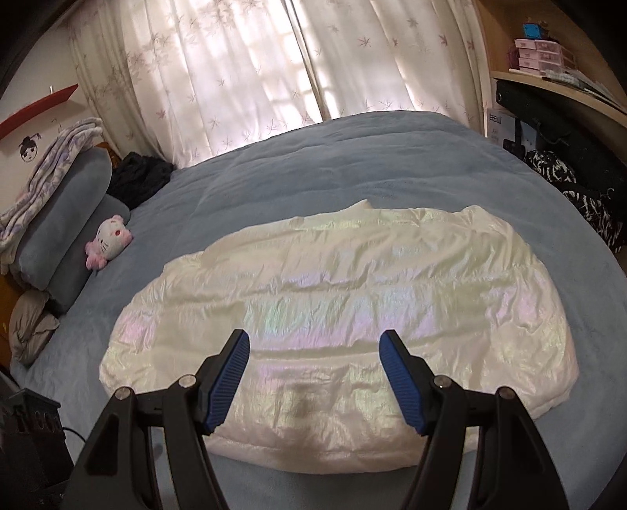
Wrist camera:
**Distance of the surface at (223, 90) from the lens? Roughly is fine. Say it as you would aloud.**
ninety-four centimetres

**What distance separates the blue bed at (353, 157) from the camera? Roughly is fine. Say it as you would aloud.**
fifty-nine centimetres

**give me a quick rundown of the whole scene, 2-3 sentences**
Two black gripper arms with blue pads reach over a grey-blue bed with a shiny, iridescent white padded item spread on it. Pillows and a small plush toy are on the left, and wooden shelving with boxes and bags is on the right. Light comes through patterned pale curtains at the back.

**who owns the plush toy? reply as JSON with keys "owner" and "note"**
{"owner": null, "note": "can't tell from the photo"}

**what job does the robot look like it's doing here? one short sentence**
It looks like it's about to fold or straighten the shiny white padded item laid out in front of it.

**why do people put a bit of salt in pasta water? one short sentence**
It seasons the pasta as it cooks.

